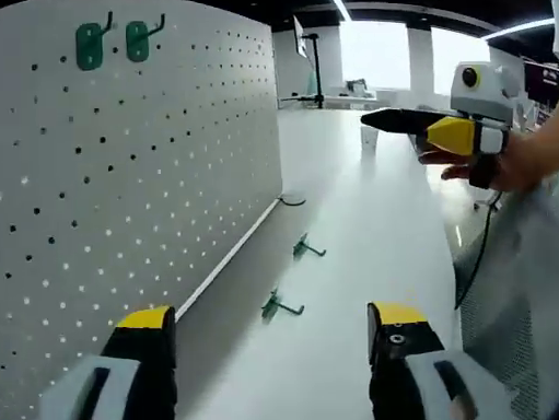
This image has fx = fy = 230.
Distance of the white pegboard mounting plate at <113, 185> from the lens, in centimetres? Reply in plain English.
Estimated at 16.1 cm.
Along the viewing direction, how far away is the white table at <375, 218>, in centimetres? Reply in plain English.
It's about 42.1 cm away.
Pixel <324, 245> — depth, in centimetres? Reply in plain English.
Close to 37.0 cm.
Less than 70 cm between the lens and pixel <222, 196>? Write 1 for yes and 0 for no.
1
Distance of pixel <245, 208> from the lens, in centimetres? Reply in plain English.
That's 38.3 cm.
